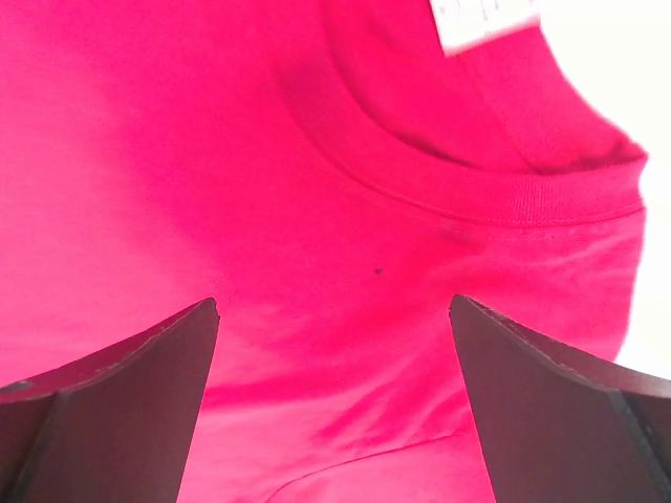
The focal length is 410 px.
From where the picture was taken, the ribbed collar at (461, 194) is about 17 centimeters away.
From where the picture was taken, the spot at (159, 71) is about 17 centimeters away.
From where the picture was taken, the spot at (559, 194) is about 16 centimeters away.
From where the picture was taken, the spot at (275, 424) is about 24 centimeters away.
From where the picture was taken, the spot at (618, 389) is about 6 centimeters away.
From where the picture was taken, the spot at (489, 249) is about 18 centimeters away.
